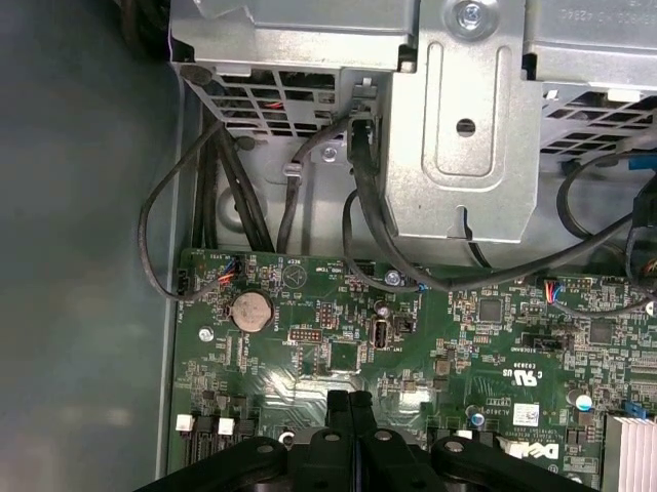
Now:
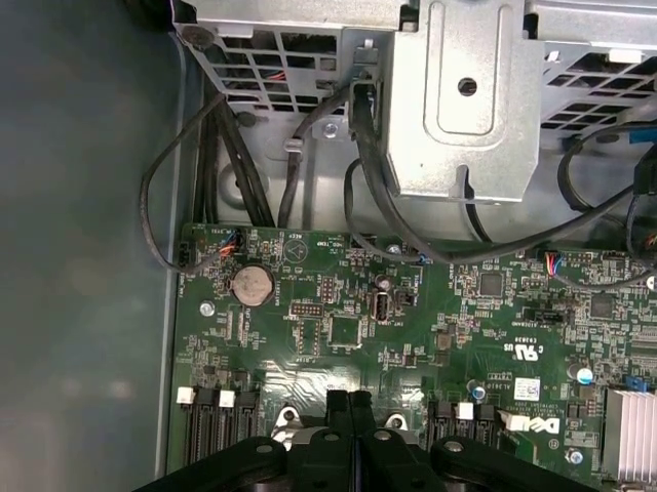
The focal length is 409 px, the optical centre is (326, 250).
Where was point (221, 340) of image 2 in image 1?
[220, 366]
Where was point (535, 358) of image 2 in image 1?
[534, 383]
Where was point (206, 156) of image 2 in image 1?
[205, 180]
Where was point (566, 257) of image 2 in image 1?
[565, 283]
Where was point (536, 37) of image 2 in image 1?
[534, 78]
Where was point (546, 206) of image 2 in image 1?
[546, 231]
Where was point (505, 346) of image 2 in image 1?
[504, 372]
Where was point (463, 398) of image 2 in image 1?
[462, 423]
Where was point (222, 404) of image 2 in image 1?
[221, 431]
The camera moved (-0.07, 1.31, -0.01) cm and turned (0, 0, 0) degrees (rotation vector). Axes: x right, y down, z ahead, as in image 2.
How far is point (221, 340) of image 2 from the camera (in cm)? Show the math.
Match in image 1: (220, 366)
Lens distortion: small
With the camera's turn undone = (220, 366) rotated by (0, 0, 0) degrees = (220, 366)
Shift in y = 366 - 340 = 26 px
Pixels from centre = 366 - 250 = 116 px
Depth = (focal length × move down - pixels from centre × move ahead) / shift = (409 × 1.31 - 116 × (-0.01)) / 26 = (535.79 - (-1.16)) / 26 = 536.95 / 26 = 20.7 cm
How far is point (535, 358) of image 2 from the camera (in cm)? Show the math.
Match in image 1: (534, 383)
Lens distortion: small
With the camera's turn undone = (534, 383) rotated by (0, 0, 0) degrees = (534, 383)
Shift in y = 383 - 358 = 25 px
Pixels from centre = 383 - 250 = 133 px
Depth = (focal length × move down - pixels from centre × move ahead) / shift = (409 × 1.31 - 133 × (-0.01)) / 25 = (535.79 - (-1.33)) / 25 = 537.12 / 25 = 21.5 cm
